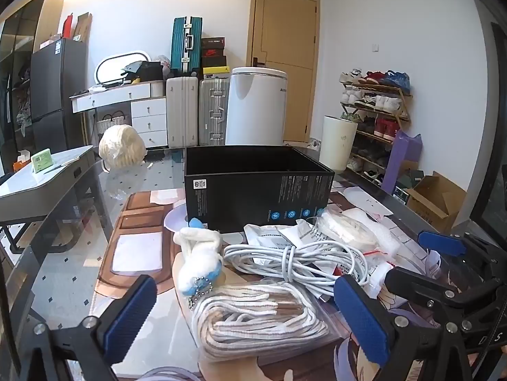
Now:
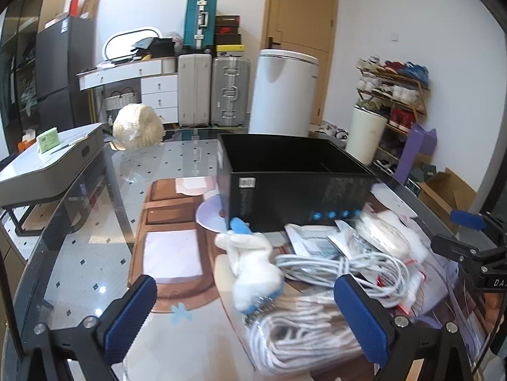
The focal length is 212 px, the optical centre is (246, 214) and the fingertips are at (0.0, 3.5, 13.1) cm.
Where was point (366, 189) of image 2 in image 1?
[325, 186]
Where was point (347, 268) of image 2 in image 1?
[291, 256]
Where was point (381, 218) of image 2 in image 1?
[344, 215]
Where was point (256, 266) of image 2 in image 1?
[199, 253]
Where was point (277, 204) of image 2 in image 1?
[234, 205]
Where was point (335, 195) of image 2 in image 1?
[291, 193]
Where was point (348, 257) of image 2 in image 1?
[298, 247]
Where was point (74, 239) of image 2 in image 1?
[67, 257]
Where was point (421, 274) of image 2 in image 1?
[389, 265]
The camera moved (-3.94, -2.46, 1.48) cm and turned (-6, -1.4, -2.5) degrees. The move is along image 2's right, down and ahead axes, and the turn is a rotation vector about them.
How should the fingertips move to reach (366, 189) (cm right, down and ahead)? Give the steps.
Match in image 1: (325, 186)
Lens distortion: too large to triangulate
Depth by eye ≈ 22.2 cm
Right of the camera ≈ 14.3 cm
Down from the camera ≈ -3.0 cm
From the fingertips = (right, down, depth) - fingertips = (14.3, -3.0, 22.2) - (0.0, 3.5, 13.1) = (14.3, -6.5, 9.1) cm
Is that point where the fingertips would close? no
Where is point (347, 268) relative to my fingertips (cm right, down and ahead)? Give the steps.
Match in image 1: (291, 256)
Lens distortion: too large to triangulate
Depth by eye ≈ 14.6 cm
Right of the camera ≈ 7.8 cm
Down from the camera ≈ 4.1 cm
From the fingertips = (right, down, depth) - fingertips = (7.8, 4.1, 14.6) - (0.0, 3.5, 13.1) = (7.8, 0.6, 1.5) cm
Is that point where the fingertips would close? no
